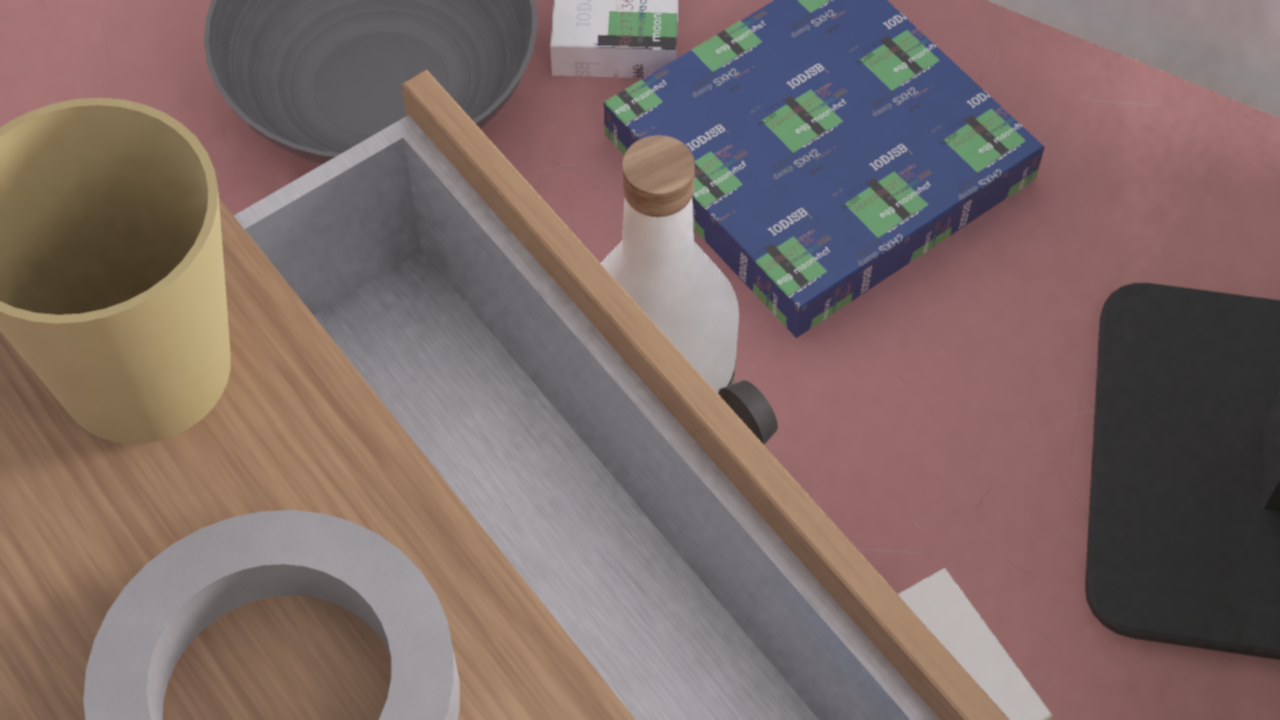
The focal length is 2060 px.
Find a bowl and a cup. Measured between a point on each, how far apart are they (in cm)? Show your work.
Bowl: pixel (360, 63), depth ≈ 126.6 cm
Cup: pixel (105, 246), depth ≈ 71.3 cm
Offset across the image ≈ 14.4 cm
Depth offset = 126.6 - 71.3 = 55.3 cm
Total distance = √(offset across the image² + depth offset²) = √(14.4² + 55.3²) = 57.1 cm
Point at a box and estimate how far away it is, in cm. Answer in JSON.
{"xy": [827, 148], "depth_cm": 119.5}
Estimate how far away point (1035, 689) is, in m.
1.06
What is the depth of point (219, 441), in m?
0.71
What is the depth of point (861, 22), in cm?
124.4
